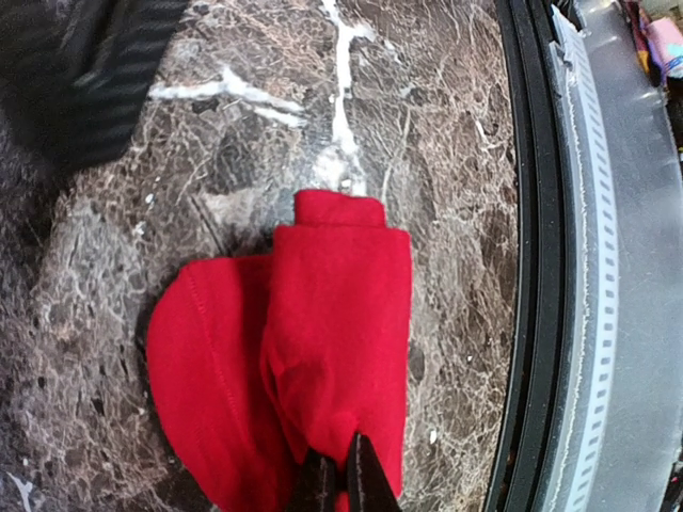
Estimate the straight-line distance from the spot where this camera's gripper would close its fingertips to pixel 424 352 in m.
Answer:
0.050

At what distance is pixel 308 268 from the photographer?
0.276ft

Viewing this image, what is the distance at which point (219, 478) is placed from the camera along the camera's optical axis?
0.277 feet

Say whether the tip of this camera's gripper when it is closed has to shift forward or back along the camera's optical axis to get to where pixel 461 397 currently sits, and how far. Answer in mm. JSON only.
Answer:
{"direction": "forward", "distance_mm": 41}

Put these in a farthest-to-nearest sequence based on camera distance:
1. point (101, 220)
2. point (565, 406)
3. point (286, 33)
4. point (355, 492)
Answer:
point (565, 406), point (286, 33), point (101, 220), point (355, 492)

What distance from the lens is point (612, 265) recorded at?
0.199 metres

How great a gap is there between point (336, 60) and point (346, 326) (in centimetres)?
9.7

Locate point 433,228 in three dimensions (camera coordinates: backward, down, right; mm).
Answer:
(-133, -11, 38)

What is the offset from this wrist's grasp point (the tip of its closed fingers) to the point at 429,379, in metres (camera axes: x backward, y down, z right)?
(-0.035, -0.008, 0.033)

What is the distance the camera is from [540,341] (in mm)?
157

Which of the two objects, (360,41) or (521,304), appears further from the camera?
(521,304)

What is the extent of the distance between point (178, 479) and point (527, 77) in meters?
0.257

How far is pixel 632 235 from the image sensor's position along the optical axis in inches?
8.90

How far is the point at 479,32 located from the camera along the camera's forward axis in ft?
0.549

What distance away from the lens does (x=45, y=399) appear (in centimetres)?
7.2

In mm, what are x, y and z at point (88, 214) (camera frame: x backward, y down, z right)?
(-83, -12, -65)

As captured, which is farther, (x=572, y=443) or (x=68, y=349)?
(x=572, y=443)

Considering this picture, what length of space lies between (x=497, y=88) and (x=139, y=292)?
0.186m

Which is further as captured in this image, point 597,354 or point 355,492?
point 597,354

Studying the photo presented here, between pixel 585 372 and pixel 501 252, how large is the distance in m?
0.104

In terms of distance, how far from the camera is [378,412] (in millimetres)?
86

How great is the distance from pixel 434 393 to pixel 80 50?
0.140 m

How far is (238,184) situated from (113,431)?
3.11 inches

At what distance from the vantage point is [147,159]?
0.300 feet

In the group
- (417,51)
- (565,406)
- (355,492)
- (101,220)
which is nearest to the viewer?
(355,492)

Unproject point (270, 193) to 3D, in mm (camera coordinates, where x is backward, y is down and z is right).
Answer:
(-107, -19, -18)

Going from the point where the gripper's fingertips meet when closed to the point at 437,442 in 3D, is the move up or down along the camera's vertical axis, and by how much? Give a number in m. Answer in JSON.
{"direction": "down", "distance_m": 0.019}
